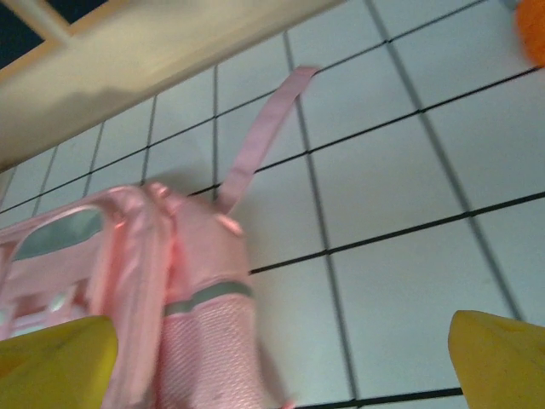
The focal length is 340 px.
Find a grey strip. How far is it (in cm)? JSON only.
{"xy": [230, 287], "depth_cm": 22.7}
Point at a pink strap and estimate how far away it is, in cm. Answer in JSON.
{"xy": [266, 127], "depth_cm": 33.8}
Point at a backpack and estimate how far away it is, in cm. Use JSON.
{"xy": [150, 257], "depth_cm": 24.9}
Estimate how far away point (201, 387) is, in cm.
19.9
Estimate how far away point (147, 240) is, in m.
0.256
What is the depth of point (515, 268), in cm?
19.9
